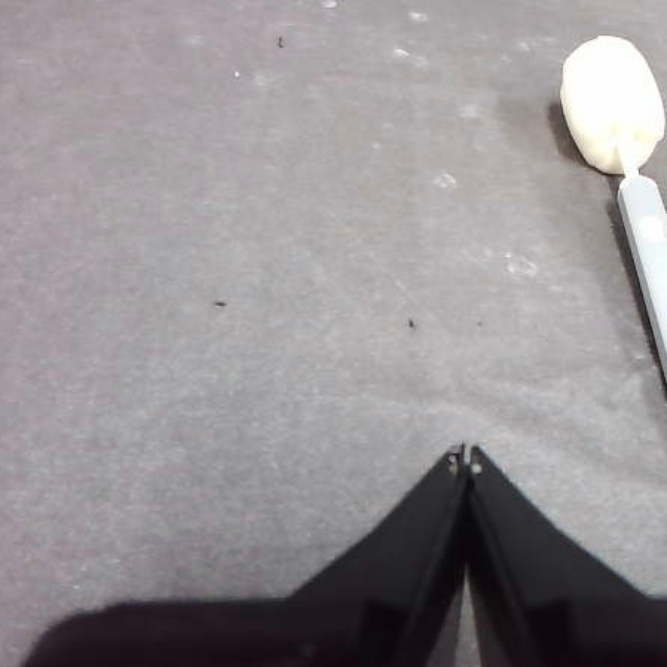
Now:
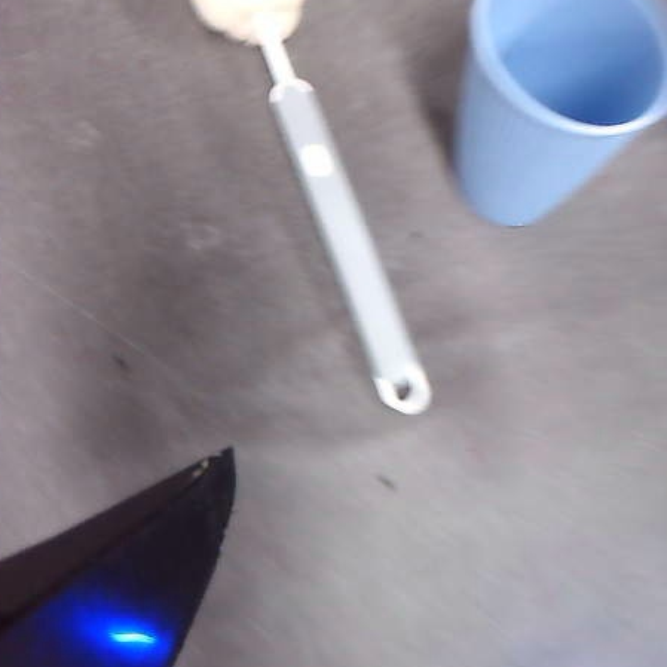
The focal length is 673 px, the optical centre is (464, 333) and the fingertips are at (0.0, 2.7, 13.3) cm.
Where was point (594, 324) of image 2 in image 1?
out of view
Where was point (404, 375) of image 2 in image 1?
out of view
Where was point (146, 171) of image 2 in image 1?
[485, 214]
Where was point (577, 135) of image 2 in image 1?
out of view
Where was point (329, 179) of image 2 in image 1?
[661, 244]
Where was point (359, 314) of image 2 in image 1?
out of view
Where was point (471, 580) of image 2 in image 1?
out of view
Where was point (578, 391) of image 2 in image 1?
out of view
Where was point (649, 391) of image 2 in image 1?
out of view
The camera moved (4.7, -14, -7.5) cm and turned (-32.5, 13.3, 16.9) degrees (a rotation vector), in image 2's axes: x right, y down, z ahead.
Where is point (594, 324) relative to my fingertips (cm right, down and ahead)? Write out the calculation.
Same point in image 1: out of view, so can't triangulate
Depth by eye ≈ 34.0 cm
Right of the camera = (x - centre x) * depth / focal length = (594 - 464) * 34.0 / 673 = 6.6 cm
Down from the camera = (y - centre y) * depth / focal length = (324 - 333) * 34.0 / 673 = -0.5 cm
From the fingertips = (right, down, depth) - fingertips = (6.6, -0.5, 34.0) - (0.0, 2.7, 13.3) = (6.6, -3.2, 20.7) cm
Between the fingers? no
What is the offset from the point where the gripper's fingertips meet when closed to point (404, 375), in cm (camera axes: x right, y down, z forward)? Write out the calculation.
Same point in image 1: out of view, so can't triangulate
Depth by eye ≈ 30.6 cm
Right of the camera = (x - centre x) * depth / focal length = (404 - 464) * 30.6 / 673 = -2.7 cm
Down from the camera = (y - centre y) * depth / focal length = (375 - 333) * 30.6 / 673 = 1.9 cm
From the fingertips = (right, down, depth) - fingertips = (-2.7, 1.9, 30.6) - (0.0, 2.7, 13.3) = (-2.7, -0.8, 17.3) cm
Between the fingers? no
